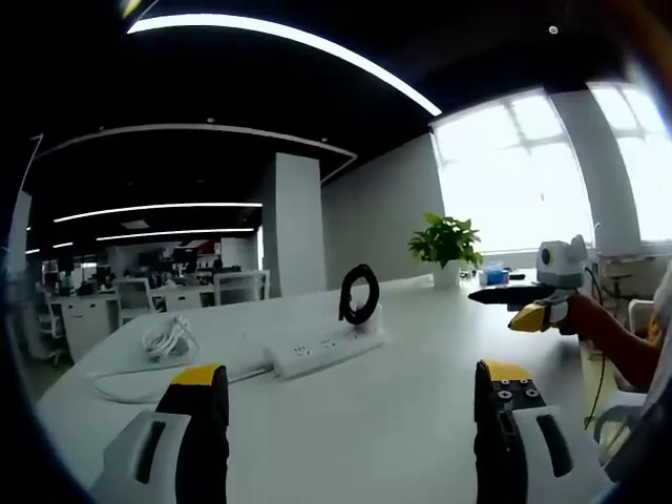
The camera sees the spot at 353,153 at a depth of 3.18 meters.
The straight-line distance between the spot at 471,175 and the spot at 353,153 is 1.86 meters.
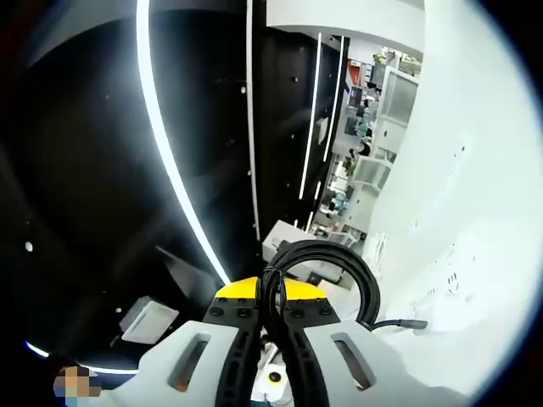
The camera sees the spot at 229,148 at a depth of 2.63 meters.
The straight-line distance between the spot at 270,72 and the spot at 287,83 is 0.63 meters.
